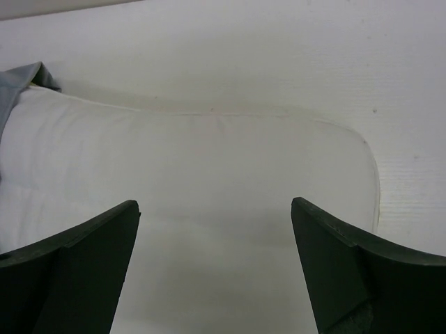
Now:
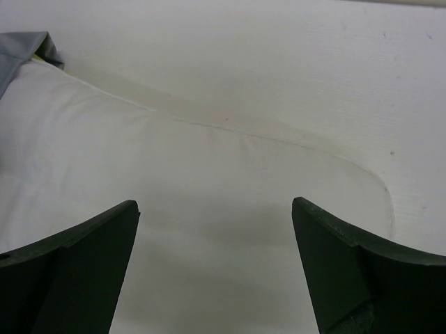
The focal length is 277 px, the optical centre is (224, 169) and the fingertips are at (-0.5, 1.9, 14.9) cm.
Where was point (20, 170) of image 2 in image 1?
[29, 181]
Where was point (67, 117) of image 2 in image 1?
[64, 128]
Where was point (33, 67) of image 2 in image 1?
[30, 93]
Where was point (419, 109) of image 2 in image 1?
[394, 64]
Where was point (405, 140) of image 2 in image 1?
[385, 96]
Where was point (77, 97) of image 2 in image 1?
[70, 110]
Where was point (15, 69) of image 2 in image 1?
[15, 97]
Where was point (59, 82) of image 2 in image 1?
[53, 101]
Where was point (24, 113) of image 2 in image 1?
[27, 131]
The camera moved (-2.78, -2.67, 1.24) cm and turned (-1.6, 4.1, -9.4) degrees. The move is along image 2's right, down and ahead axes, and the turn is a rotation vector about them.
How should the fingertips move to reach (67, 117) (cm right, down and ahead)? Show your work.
Match in image 1: (64, 128)
Lens distortion: small
Corrected for the turn = (64, 128) rotated by (1.6, -4.1, 9.4) degrees = (46, 89)
Shift in y = 89 - 117 = -28 px
Pixels from centre = 89 - 169 = -80 px
Depth = (focal length · move down - pixels from centre · move ahead) / shift = (277 · (-2.67) - (-80) · 1.24) / (-28) = (-739.59 - (-99.2)) / (-28) = -640.39 / (-28) = 22.9 cm
Right of the camera ≈ -13.2 cm
Down from the camera ≈ -4.3 cm
Offset = (right, down, depth) - fingertips = (-13.2, -4.3, 22.9) - (-0.5, 1.9, 14.9) = (-12.7, -6.2, 8.0) cm
Between the fingers? no
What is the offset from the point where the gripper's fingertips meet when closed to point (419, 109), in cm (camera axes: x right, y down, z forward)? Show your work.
Match in image 1: (394, 64)
Lens distortion: small
Corrected for the turn = (394, 64) rotated by (1.6, -4.1, 9.4) degrees = (384, 86)
Shift in x = 384 - 419 = -35 px
Pixels from centre = 384 - 224 = 160 px
Depth = (focal length · move right - pixels from centre · move ahead) / shift = (277 · (-2.78) - 160 · 1.24) / (-35) = (-770.06 - 198.4) / (-35) = -968.46 / (-35) = 27.7 cm
Right of the camera ≈ 19.8 cm
Down from the camera ≈ -6.1 cm
Offset = (right, down, depth) - fingertips = (19.8, -6.1, 27.7) - (-0.5, 1.9, 14.9) = (20.3, -8.0, 12.8) cm
Between the fingers? no
